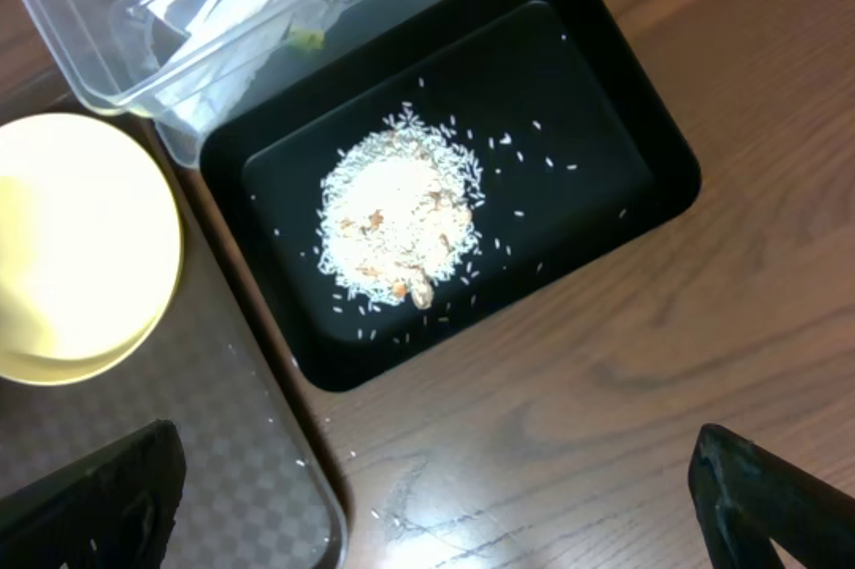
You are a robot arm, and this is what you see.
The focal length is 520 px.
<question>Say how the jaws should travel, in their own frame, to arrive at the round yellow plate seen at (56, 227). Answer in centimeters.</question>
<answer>Shift 27.2 centimeters left, 4.6 centimeters down and 27.7 centimeters forward.</answer>
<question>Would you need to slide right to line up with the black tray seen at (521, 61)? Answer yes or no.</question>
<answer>Yes.</answer>
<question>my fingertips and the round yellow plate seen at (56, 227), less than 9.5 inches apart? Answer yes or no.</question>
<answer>No.</answer>
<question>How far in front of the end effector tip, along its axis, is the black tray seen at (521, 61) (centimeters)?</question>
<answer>31.1 centimeters or so.</answer>
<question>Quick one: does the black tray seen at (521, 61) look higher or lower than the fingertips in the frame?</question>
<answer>The black tray seen at (521, 61) is higher in the frame.</answer>
